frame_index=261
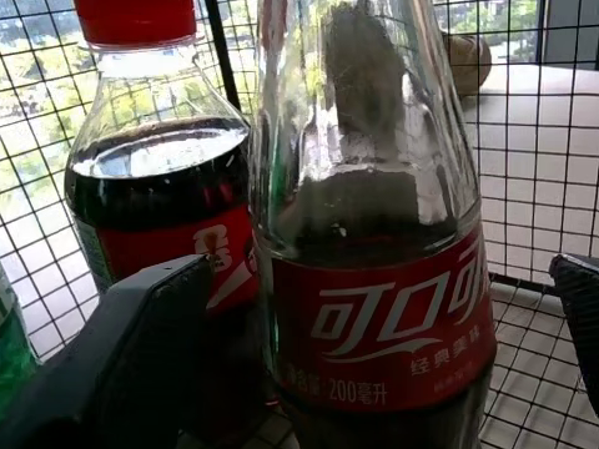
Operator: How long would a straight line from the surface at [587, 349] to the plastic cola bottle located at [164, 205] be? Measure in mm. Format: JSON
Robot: {"estimate_mm": 104}
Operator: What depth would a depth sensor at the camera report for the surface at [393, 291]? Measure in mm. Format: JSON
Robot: {"estimate_mm": 90}
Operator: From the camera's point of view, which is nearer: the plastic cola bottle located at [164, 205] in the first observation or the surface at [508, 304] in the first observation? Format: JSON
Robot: {"estimate": "plastic cola bottle located at [164, 205] in the first observation"}
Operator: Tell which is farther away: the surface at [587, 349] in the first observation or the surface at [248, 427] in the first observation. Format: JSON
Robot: {"estimate": "surface at [248, 427] in the first observation"}
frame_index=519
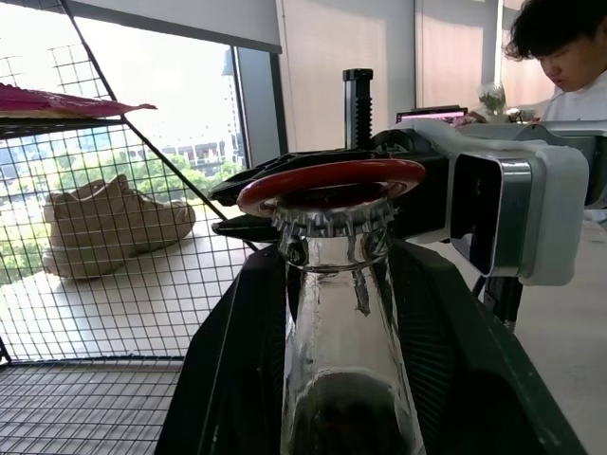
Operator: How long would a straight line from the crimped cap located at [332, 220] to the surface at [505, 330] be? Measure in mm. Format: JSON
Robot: {"estimate_mm": 40}
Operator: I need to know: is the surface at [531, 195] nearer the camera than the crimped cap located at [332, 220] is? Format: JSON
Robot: {"estimate": false}
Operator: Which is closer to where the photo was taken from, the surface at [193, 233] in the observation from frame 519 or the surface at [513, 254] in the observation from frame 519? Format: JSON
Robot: {"estimate": "surface at [513, 254] in the observation from frame 519"}
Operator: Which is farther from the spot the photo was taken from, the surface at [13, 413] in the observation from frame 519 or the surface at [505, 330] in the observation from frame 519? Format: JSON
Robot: {"estimate": "surface at [13, 413] in the observation from frame 519"}
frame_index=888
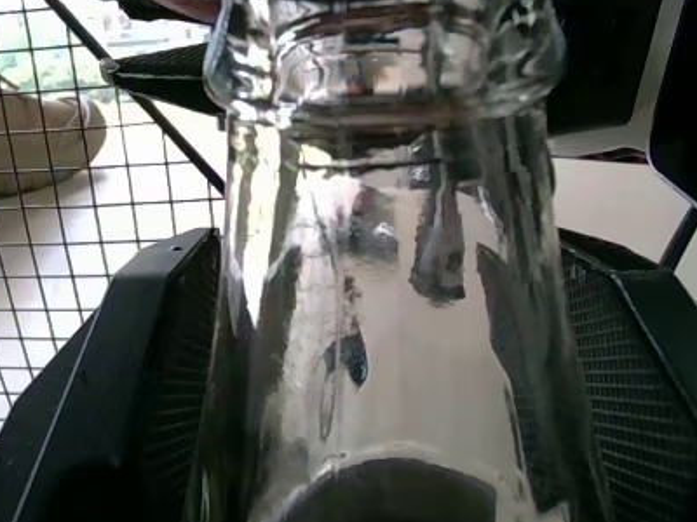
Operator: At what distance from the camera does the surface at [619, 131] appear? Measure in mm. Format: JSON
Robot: {"estimate_mm": 142}
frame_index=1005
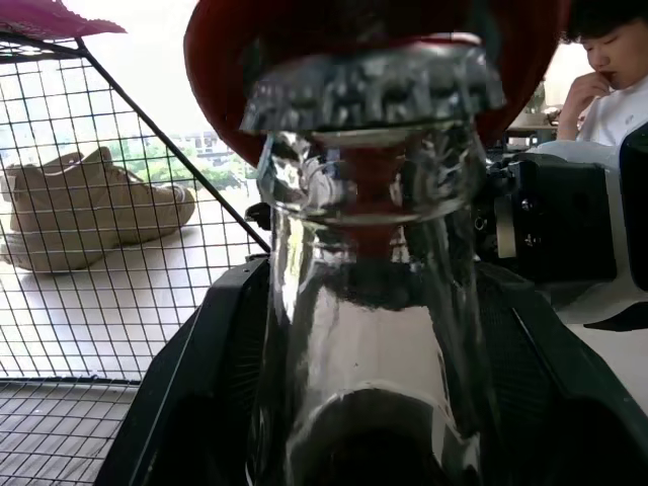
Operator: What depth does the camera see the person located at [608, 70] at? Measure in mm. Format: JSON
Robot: {"estimate_mm": 855}
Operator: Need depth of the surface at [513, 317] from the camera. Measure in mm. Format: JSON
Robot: {"estimate_mm": 67}
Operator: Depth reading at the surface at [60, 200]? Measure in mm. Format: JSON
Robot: {"estimate_mm": 440}
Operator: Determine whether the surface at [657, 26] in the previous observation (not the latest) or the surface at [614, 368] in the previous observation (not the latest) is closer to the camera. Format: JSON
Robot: {"estimate": "surface at [614, 368] in the previous observation (not the latest)"}
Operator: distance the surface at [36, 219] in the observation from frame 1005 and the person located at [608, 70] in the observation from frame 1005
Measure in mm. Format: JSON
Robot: {"estimate_mm": 1061}
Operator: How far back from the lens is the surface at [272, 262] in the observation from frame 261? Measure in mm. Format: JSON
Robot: {"estimate_mm": 101}
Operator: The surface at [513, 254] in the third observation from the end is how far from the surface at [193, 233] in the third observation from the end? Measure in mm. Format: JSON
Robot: {"estimate_mm": 635}
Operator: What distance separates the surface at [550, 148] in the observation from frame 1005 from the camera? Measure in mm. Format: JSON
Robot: {"estimate_mm": 134}
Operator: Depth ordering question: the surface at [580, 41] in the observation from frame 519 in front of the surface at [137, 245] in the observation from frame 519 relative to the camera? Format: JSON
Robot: {"estimate": false}
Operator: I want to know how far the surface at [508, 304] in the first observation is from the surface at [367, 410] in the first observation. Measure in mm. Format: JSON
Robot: {"estimate_mm": 162}
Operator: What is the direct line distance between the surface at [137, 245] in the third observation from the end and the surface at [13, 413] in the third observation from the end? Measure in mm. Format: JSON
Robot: {"estimate_mm": 341}
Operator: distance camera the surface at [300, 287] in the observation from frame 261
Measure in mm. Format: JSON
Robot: {"estimate_mm": 96}
